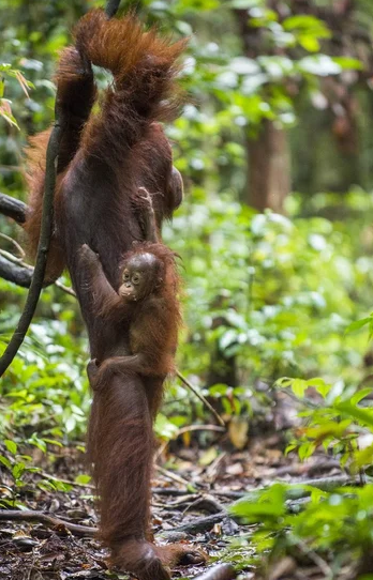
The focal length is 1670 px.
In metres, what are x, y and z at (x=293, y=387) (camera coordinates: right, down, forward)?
(0.44, 0.41, 6.97)

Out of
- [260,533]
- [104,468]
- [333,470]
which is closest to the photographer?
[260,533]

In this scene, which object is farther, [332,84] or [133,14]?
[332,84]

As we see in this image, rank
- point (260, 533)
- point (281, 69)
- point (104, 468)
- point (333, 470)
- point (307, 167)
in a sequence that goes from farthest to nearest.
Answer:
point (307, 167) → point (281, 69) → point (333, 470) → point (104, 468) → point (260, 533)

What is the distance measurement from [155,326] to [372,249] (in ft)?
60.2

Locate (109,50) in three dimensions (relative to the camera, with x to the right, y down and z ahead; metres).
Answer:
(-0.30, -0.93, 6.53)

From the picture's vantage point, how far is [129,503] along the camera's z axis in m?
6.15

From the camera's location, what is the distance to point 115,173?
22.7 ft

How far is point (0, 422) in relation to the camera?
8.41 meters

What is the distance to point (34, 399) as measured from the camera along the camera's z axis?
9.27 metres

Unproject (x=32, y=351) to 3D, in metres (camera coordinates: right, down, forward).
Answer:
(-0.75, 0.30, 8.16)

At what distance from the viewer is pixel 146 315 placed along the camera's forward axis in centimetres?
637

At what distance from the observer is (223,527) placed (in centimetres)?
769

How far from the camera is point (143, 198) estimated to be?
689 cm

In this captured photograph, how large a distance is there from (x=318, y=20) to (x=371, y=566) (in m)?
10.6

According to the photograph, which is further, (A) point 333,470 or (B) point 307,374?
(B) point 307,374

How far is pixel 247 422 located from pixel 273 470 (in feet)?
3.61

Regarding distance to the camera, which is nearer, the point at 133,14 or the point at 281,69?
the point at 133,14

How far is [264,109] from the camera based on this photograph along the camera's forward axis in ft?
40.5

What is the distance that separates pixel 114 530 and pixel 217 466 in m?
4.52

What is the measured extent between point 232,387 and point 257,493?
4.87m

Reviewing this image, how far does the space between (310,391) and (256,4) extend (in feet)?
10.3

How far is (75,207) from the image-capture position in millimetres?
6906
